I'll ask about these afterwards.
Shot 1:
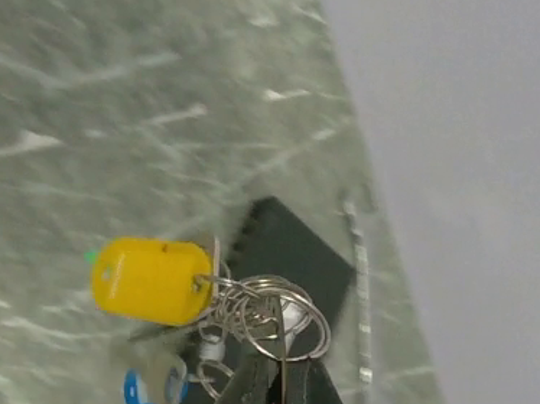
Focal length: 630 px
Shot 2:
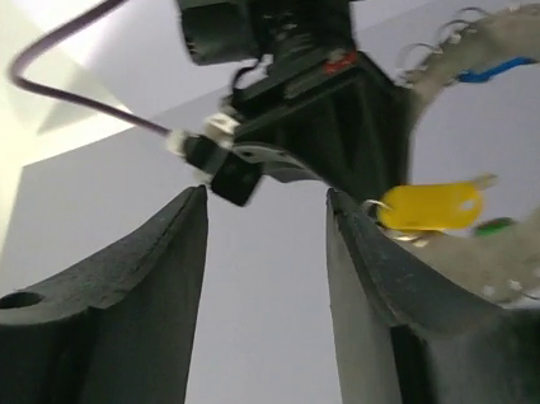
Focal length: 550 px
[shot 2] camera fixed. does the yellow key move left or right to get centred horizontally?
left

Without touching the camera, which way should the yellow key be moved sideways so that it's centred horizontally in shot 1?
right

